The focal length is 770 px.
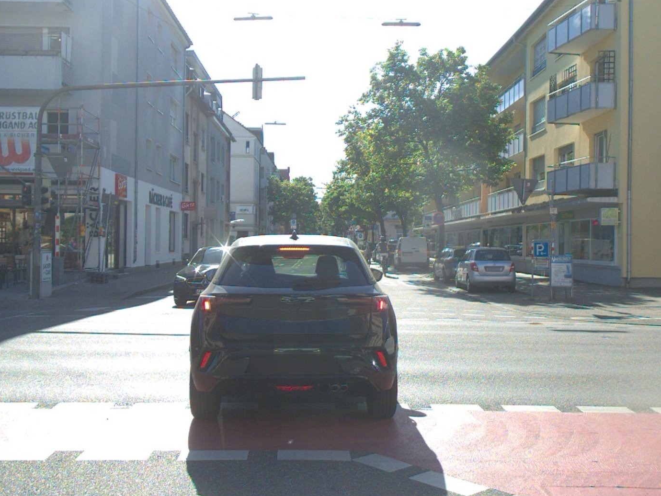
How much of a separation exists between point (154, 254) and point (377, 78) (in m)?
13.2

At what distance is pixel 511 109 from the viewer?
4471 centimetres

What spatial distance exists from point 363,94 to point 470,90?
5147mm

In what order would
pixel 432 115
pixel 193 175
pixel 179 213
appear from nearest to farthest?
1. pixel 432 115
2. pixel 179 213
3. pixel 193 175

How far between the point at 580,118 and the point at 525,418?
25986mm

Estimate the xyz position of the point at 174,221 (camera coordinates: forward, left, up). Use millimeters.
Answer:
(42918, 8672, 1410)

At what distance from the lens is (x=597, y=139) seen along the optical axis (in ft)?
101

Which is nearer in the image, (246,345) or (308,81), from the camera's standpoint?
(246,345)

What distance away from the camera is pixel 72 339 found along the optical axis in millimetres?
11412

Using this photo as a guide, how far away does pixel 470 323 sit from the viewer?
1471 cm

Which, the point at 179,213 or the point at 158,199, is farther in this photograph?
the point at 179,213

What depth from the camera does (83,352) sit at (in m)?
10.1

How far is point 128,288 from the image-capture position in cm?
2502

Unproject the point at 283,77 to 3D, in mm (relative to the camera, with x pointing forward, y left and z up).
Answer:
(20515, 1253, 4321)

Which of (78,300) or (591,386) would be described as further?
(78,300)

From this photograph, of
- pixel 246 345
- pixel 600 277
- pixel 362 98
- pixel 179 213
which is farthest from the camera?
pixel 179 213

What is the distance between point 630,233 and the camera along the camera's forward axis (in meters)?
27.6

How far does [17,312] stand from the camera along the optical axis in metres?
17.1

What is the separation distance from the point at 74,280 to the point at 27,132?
190 inches

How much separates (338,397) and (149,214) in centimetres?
2977

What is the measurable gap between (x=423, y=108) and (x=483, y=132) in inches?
114

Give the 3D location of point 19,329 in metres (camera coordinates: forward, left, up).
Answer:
(12.84, 5.17, -1.29)

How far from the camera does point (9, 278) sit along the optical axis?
25744mm
